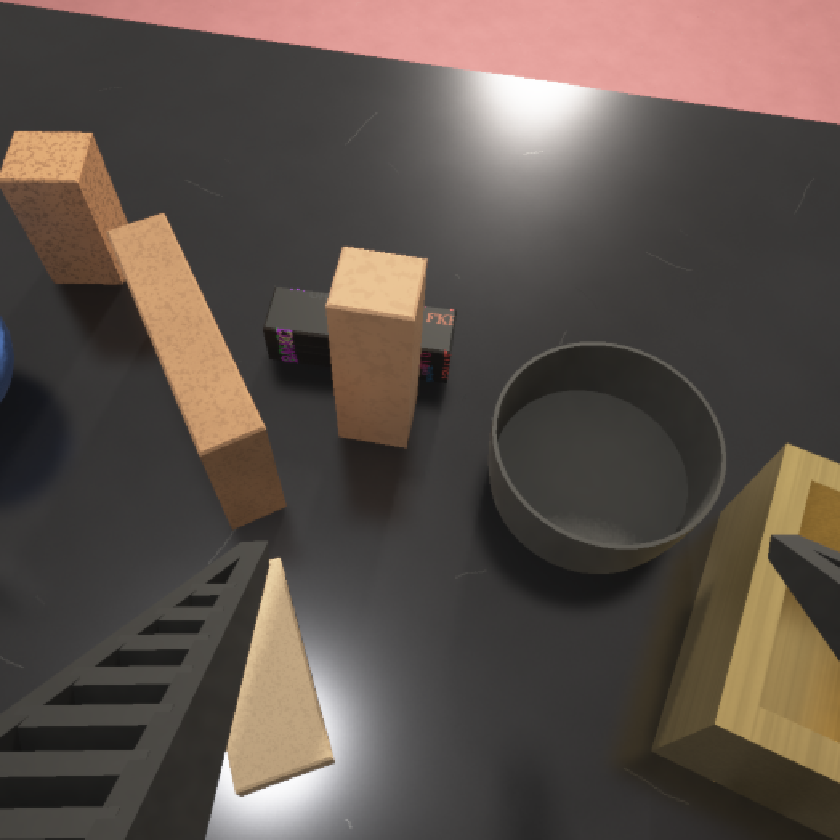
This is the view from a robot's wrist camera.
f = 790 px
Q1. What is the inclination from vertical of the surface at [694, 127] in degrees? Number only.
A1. 90

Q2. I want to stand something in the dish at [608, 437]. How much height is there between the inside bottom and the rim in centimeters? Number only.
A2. 2.6

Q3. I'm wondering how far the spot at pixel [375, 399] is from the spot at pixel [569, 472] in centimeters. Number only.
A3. 7.2

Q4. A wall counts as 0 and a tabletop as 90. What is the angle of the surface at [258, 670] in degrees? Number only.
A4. 90

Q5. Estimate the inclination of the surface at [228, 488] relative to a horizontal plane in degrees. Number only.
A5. 90

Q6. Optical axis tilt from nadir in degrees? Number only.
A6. 29

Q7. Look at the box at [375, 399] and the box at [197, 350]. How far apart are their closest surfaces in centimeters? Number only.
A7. 2.7

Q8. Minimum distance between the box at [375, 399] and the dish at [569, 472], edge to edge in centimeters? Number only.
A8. 2.7

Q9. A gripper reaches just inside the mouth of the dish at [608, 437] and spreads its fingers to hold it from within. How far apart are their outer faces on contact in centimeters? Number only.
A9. 7.1

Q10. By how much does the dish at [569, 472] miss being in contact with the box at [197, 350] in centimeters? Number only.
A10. 6.7

